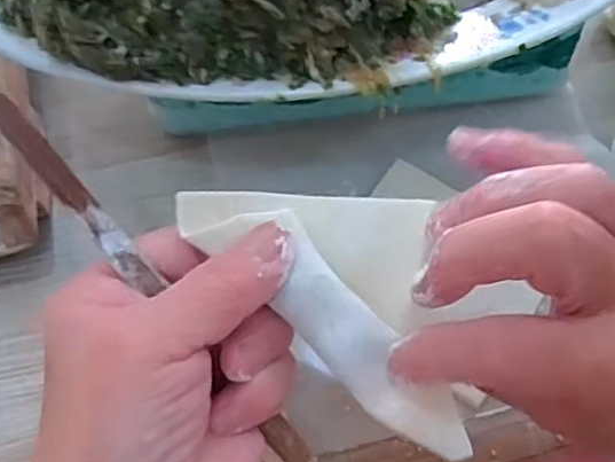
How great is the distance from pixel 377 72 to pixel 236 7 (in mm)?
56

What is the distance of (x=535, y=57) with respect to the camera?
0.348m

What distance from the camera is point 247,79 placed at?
0.269m

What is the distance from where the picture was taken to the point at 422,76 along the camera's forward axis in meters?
0.261

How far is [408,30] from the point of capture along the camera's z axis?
27.0 cm

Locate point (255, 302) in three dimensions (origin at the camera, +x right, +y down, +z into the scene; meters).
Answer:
(-0.015, 0.022, 0.214)

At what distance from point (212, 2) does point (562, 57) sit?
0.192 meters

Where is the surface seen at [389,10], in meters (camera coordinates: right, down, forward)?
(0.031, -0.081, 0.257)

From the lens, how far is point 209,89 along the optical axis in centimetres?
26.8

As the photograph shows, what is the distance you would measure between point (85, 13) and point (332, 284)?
0.427ft

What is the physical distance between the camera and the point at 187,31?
0.843ft

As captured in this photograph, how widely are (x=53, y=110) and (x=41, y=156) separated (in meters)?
0.195

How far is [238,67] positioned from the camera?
269mm

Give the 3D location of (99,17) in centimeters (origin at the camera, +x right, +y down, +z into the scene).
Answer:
(-7.2, -7.5, 25.6)

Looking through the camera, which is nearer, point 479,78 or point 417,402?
point 417,402

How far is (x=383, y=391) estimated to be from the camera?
0.213 m

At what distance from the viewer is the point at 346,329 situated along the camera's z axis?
0.218 m

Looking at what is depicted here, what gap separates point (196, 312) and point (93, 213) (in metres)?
0.049

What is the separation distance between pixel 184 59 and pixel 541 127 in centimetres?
20.2
